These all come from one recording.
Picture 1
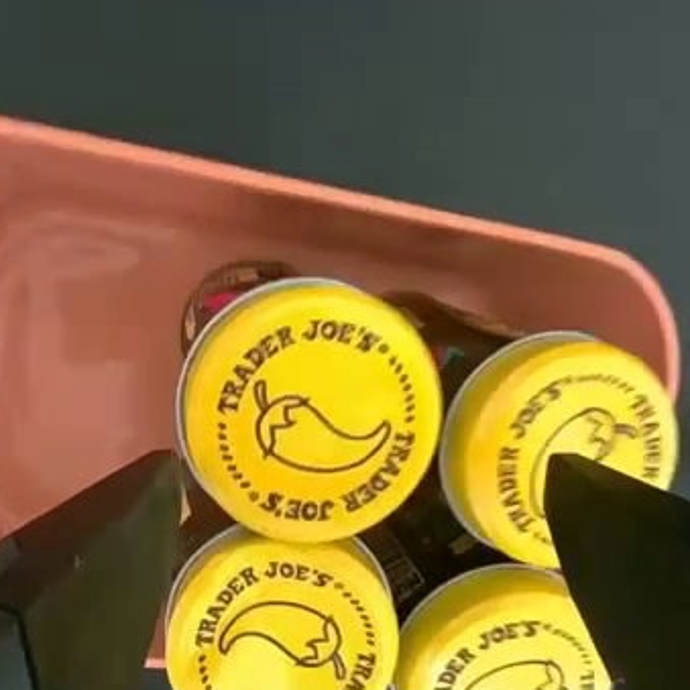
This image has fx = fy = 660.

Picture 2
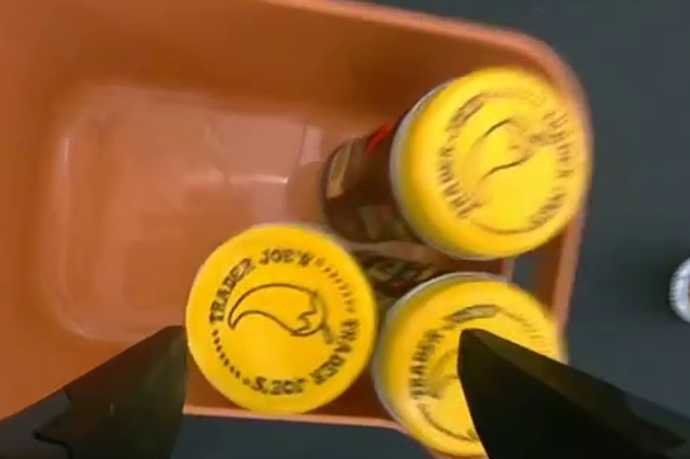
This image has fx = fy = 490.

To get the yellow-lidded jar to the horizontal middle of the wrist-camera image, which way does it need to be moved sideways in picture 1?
left

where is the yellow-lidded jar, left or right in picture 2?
right

